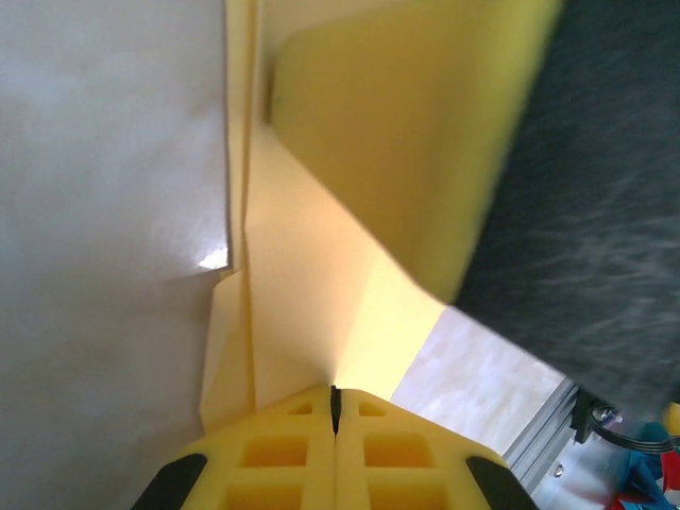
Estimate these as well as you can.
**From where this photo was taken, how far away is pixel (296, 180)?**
In this image, the depth of pixel (296, 180) is roughly 74 mm.

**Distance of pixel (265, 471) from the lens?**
The depth at pixel (265, 471) is 60 mm.

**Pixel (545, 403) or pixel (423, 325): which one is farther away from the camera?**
Between pixel (545, 403) and pixel (423, 325), the more distant from the lens is pixel (545, 403).

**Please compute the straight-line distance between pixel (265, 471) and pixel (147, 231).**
The direct distance between pixel (265, 471) and pixel (147, 231) works out to 39 mm.

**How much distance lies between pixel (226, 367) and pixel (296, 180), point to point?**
The distance of pixel (226, 367) from pixel (296, 180) is about 37 mm.

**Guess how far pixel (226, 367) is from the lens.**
From the viewpoint of this photo, pixel (226, 367) is 79 mm away.

